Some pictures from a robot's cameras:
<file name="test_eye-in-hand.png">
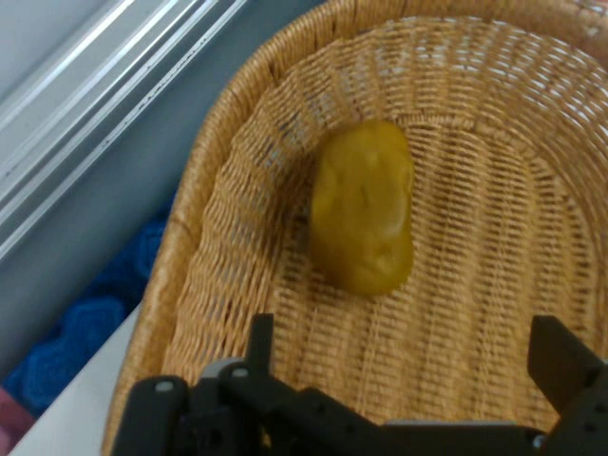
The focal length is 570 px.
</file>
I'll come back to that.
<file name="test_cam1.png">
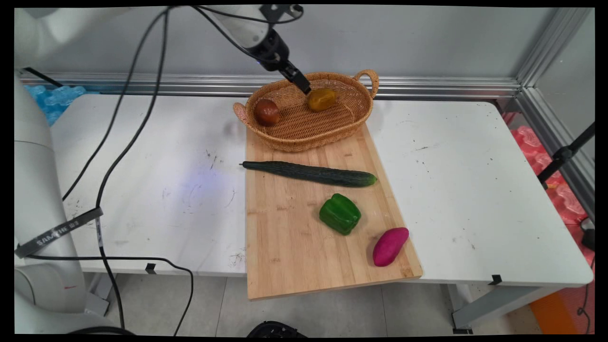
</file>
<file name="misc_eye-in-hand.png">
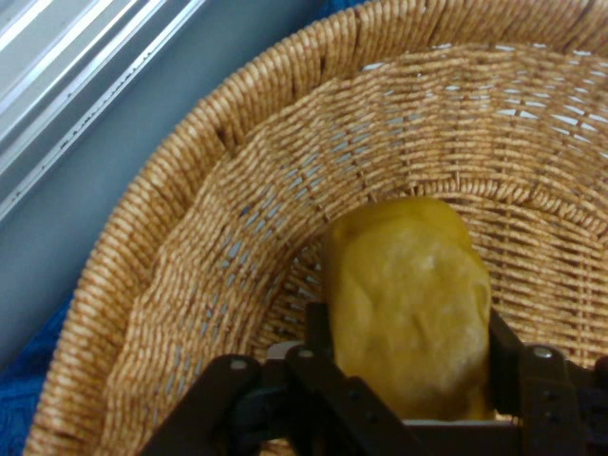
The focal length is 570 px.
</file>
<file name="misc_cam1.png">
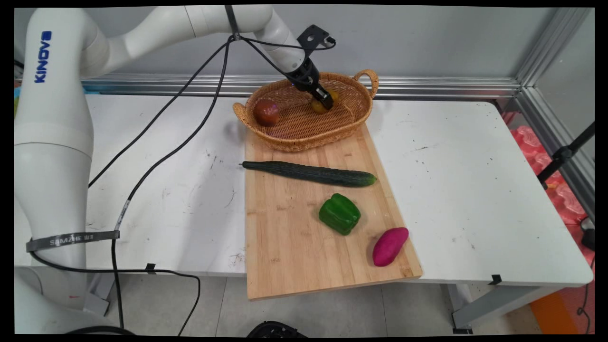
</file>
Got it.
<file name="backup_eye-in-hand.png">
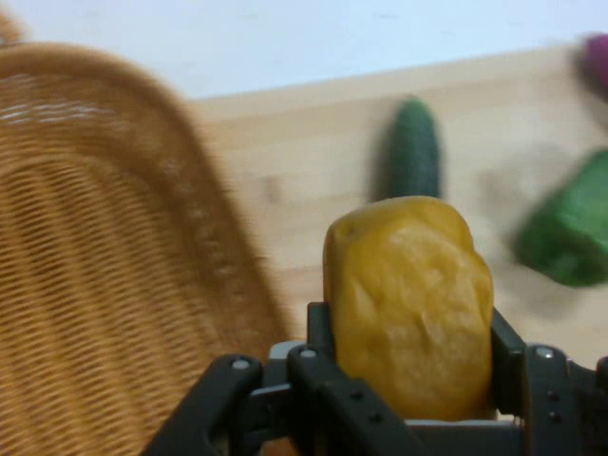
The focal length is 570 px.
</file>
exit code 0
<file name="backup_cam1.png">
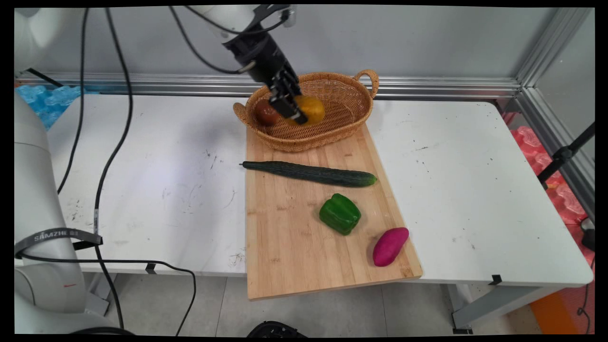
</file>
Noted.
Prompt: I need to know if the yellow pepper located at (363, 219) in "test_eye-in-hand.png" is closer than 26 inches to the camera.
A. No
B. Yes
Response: B.

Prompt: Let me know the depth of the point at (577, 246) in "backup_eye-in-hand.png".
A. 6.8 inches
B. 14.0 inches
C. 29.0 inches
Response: B.

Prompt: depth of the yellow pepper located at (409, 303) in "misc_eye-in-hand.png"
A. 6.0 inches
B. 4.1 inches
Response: A.

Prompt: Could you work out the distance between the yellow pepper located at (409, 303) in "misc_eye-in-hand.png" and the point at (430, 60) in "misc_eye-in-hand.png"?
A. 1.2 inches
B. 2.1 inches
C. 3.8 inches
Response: C.

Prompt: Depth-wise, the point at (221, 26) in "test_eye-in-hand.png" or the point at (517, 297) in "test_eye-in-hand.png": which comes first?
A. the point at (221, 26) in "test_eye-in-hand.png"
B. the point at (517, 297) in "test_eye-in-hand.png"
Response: B.

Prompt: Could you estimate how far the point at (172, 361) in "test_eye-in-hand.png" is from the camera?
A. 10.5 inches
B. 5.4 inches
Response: A.

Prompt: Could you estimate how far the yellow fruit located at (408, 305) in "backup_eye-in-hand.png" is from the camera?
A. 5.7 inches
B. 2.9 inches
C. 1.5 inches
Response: A.

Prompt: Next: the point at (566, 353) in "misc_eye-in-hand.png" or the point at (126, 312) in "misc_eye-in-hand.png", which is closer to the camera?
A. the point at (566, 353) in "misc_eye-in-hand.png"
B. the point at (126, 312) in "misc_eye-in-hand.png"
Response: B.

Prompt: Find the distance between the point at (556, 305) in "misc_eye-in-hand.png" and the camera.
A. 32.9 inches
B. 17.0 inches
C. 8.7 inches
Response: C.

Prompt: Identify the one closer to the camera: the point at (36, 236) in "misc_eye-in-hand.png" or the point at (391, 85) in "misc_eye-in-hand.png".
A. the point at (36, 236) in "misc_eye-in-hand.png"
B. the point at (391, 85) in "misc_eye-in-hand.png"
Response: B.

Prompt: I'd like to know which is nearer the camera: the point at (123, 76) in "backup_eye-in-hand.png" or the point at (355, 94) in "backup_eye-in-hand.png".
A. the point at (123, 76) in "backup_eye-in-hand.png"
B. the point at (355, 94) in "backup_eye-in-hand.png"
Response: A.

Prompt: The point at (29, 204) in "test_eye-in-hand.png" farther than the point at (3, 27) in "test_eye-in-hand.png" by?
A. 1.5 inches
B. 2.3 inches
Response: B.

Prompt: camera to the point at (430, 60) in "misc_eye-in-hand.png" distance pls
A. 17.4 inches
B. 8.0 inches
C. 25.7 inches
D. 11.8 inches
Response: B.

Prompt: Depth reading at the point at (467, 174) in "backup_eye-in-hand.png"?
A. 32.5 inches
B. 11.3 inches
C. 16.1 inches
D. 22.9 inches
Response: C.

